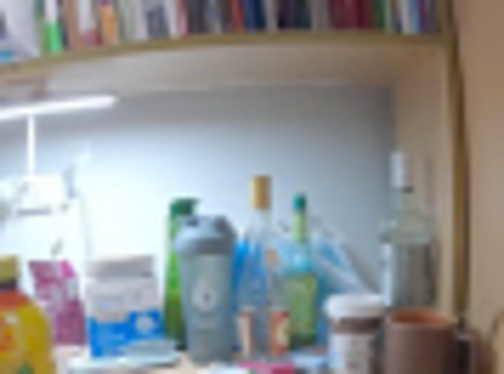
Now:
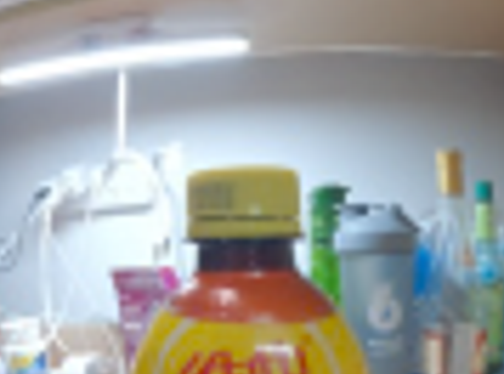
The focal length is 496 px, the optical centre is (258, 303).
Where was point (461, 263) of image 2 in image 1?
[265, 262]
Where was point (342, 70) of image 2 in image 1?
[212, 99]
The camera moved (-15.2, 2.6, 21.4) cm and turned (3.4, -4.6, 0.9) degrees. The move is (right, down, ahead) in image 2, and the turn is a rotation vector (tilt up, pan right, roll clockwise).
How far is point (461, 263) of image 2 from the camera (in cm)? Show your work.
In image 1: (265, 262)
Lens distortion: too large to triangulate
Depth ≈ 50.1 cm
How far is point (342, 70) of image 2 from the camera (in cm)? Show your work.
In image 1: (212, 99)
Lens distortion: too large to triangulate
Depth ≈ 70.3 cm
